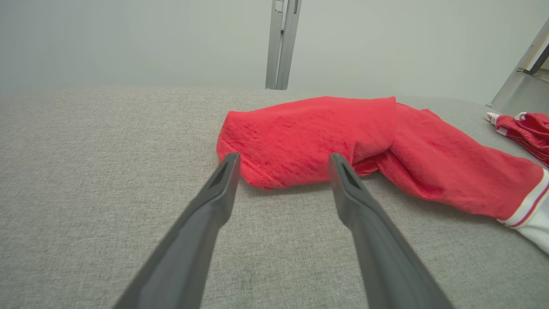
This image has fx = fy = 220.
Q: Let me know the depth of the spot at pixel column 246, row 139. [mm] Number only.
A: 204
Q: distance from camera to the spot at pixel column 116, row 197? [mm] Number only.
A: 187
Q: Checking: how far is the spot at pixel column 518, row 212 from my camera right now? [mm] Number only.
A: 199
